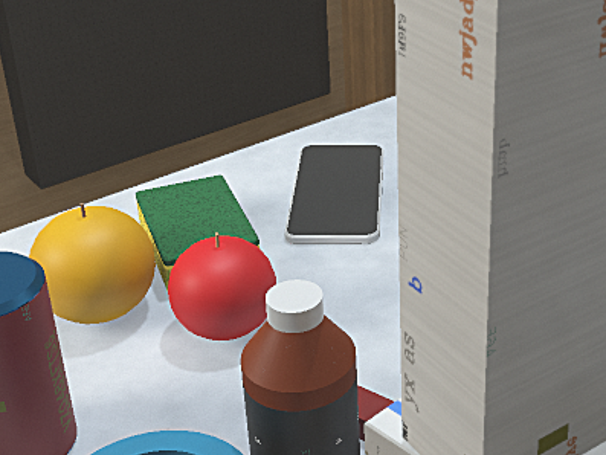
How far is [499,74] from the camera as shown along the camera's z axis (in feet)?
0.83

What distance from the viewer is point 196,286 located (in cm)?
73.4

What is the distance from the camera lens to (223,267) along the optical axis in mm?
735

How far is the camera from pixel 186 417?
70.8 cm

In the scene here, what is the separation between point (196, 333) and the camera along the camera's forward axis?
0.76 meters

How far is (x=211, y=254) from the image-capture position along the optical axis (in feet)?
2.44

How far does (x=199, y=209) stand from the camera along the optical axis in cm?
86.1

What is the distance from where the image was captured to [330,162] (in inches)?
37.90
